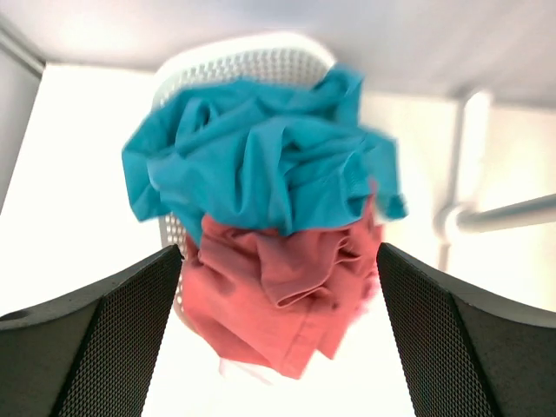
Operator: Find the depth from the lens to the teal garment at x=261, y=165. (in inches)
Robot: About 12.3 in.
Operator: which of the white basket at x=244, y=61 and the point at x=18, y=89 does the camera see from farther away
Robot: The point at x=18, y=89.
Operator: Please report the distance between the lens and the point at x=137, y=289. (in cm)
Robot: About 10.5 cm.
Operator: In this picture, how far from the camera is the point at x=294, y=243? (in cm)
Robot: About 33.8 cm.
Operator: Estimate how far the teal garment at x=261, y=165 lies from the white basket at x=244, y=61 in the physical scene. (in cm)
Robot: About 19.6 cm.
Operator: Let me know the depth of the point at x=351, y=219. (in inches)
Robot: About 11.4 in.
